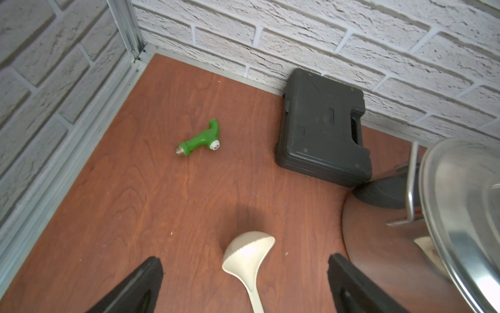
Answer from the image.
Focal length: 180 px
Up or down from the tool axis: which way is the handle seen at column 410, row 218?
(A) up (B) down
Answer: (B)
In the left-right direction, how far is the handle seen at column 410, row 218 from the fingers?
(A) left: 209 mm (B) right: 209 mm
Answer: (B)
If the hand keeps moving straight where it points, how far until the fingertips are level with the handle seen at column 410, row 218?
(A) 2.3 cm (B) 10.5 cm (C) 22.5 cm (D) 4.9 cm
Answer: (B)
